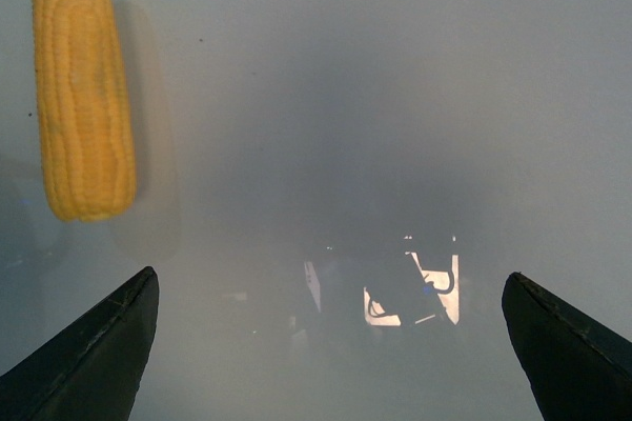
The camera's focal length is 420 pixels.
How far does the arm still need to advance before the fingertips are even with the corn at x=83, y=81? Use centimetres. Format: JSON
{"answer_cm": 15.0}
